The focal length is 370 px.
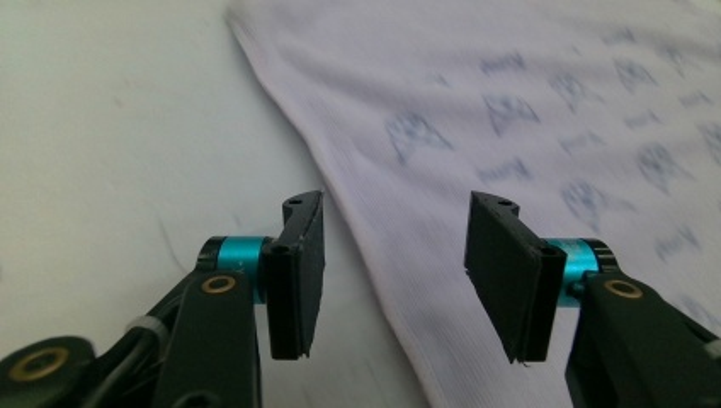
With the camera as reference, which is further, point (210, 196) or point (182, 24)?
point (182, 24)

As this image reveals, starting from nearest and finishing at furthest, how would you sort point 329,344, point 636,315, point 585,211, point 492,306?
1. point 636,315
2. point 492,306
3. point 329,344
4. point 585,211

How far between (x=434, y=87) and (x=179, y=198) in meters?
0.126

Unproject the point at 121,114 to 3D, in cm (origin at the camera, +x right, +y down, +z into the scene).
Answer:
(-8.9, -3.3, 13.7)

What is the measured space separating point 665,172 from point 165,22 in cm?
25.2

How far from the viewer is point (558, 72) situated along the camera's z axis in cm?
21.2

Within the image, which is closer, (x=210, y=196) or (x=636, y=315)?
(x=636, y=315)

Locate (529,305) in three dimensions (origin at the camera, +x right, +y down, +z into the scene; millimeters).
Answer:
(33, 20, 71)

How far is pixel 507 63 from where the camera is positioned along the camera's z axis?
8.09 inches

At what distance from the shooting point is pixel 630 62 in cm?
23.6

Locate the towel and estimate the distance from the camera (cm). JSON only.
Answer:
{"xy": [545, 128], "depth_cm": 18.1}

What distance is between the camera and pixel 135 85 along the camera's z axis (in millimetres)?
146

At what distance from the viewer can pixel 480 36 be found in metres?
0.215

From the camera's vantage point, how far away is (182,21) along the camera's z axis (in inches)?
6.77

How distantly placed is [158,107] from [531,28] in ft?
0.727

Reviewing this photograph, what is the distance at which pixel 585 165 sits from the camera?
0.564 feet

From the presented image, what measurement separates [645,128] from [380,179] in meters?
0.160

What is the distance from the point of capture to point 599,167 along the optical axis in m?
0.174
